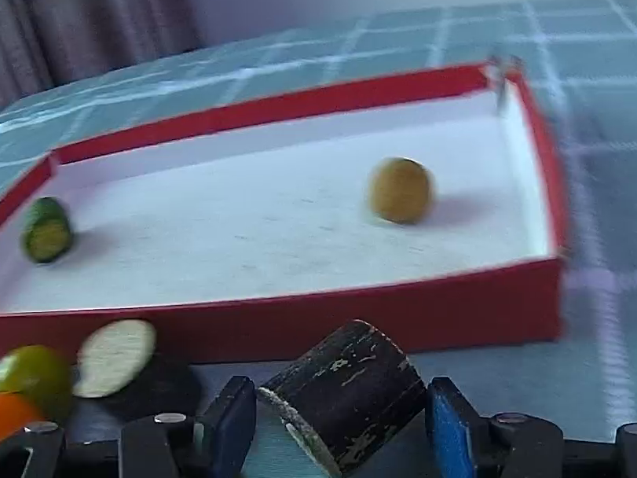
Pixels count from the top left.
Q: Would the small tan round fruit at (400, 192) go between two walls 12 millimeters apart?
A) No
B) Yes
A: A
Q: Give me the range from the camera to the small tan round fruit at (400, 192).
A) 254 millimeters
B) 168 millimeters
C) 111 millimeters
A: A
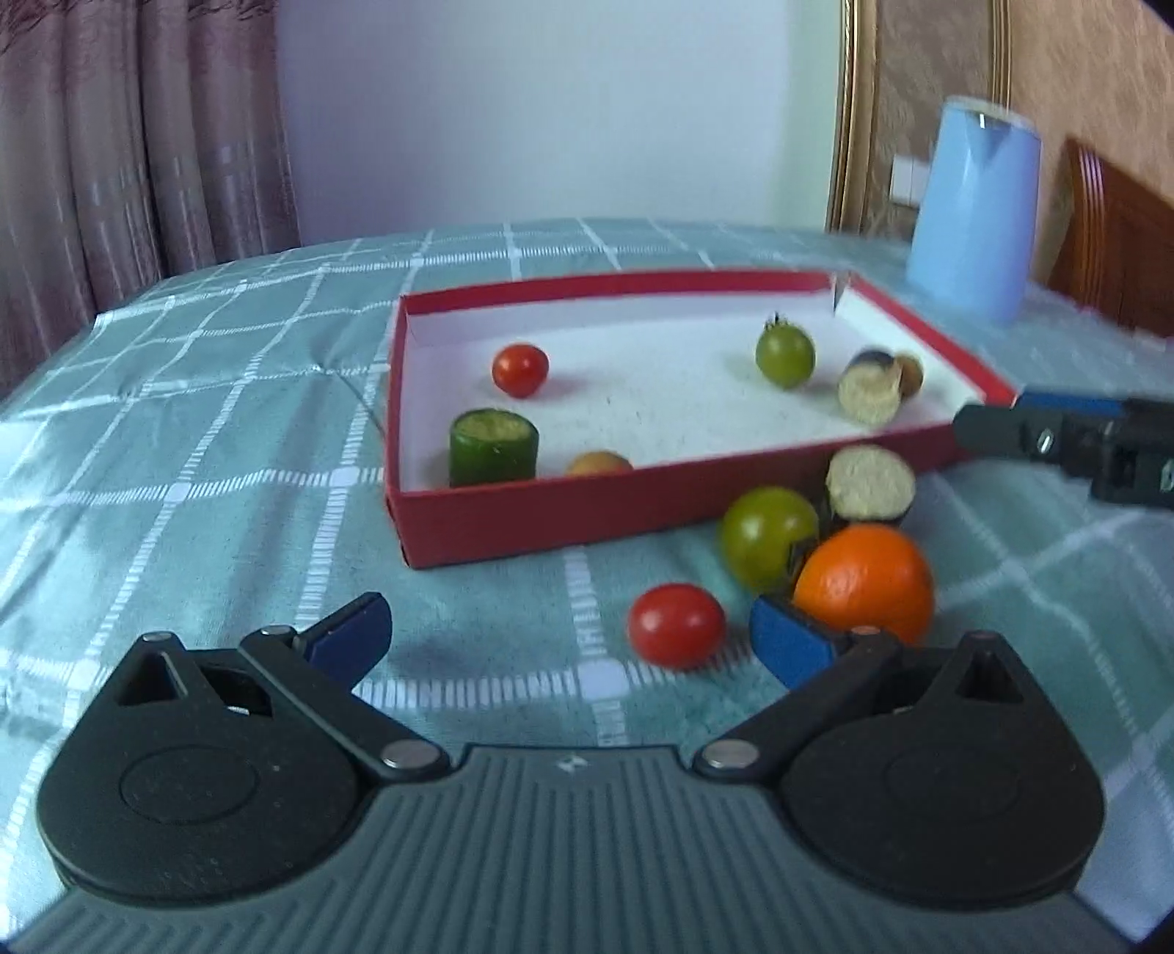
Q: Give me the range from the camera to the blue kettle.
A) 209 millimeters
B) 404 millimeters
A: B
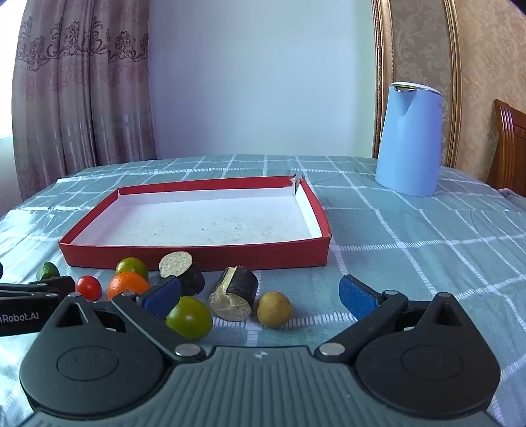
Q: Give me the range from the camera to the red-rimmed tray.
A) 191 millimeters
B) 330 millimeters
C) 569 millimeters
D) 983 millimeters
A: B
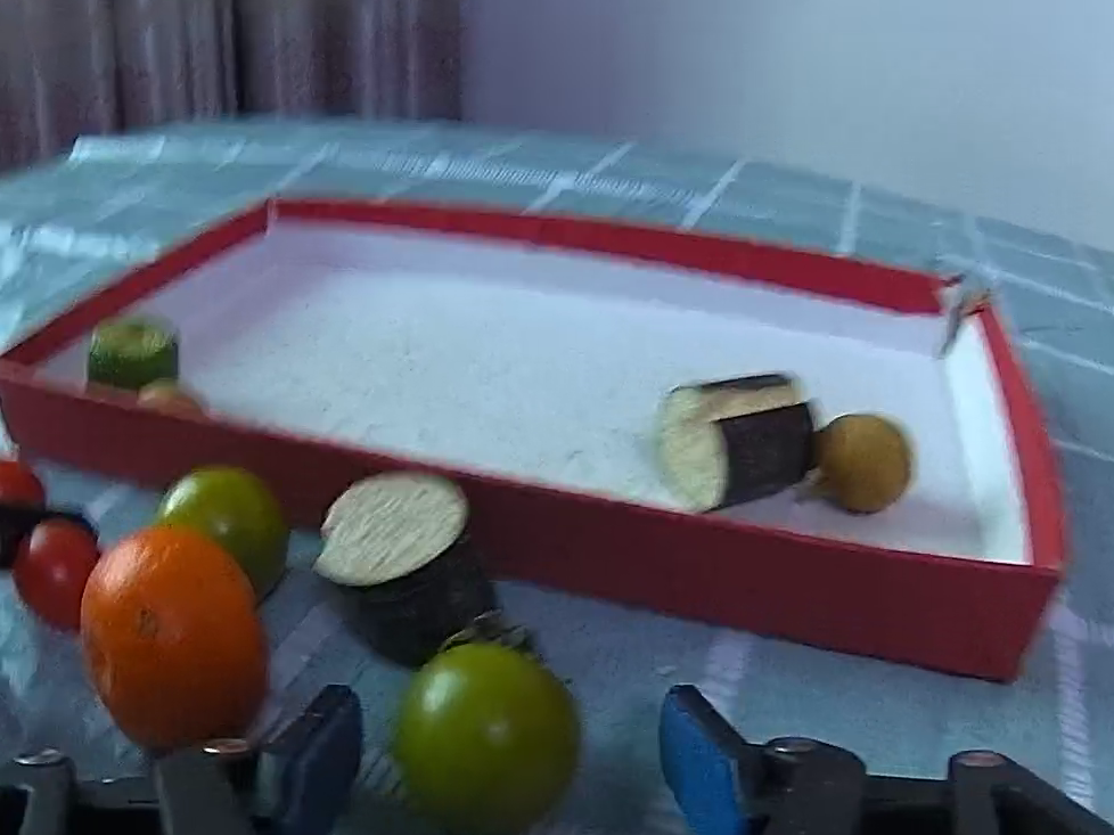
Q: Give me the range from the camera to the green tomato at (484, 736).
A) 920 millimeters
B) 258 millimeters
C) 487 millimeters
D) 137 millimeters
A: D
